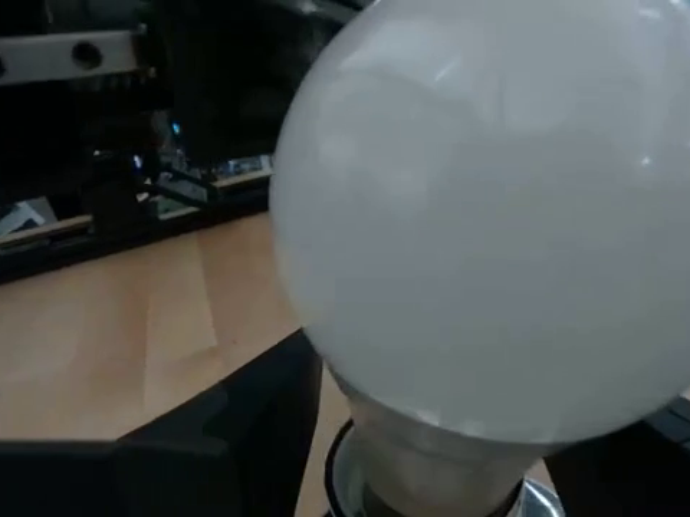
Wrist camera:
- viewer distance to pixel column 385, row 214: 2 inches.
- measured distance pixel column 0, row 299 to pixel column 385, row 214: 19 inches.
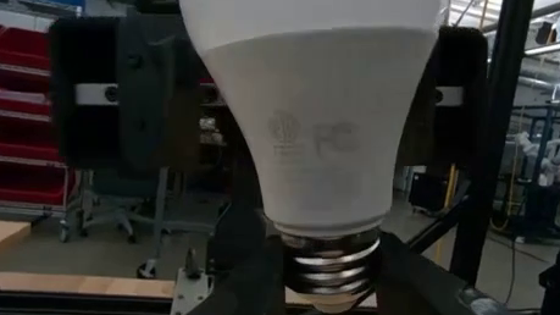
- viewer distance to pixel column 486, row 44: 7 inches.
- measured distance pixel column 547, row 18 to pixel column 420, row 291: 223 inches.
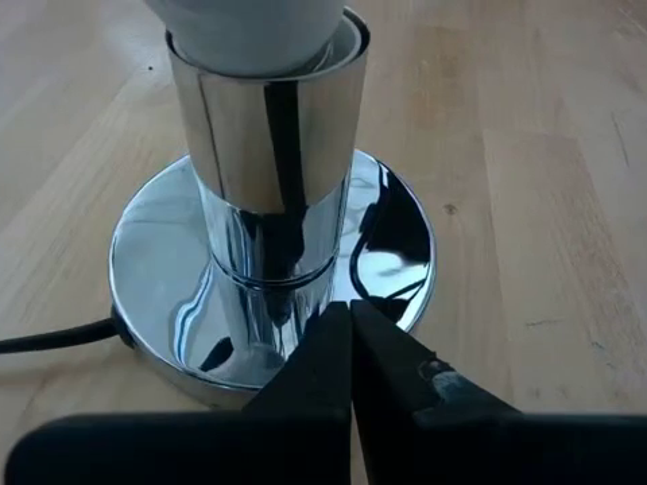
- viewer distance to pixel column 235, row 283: 5 inches.
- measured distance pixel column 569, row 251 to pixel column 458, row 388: 4 inches.
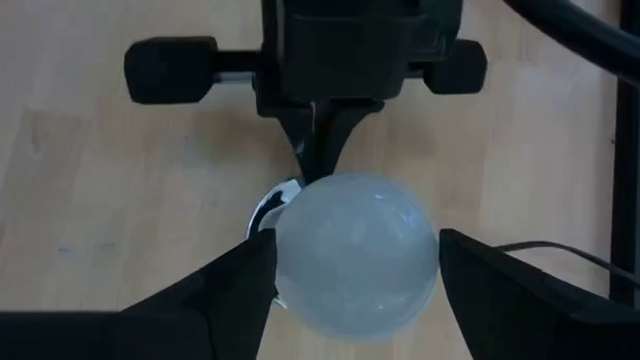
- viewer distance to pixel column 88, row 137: 9 inches.
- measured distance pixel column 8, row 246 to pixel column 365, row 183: 10 inches.
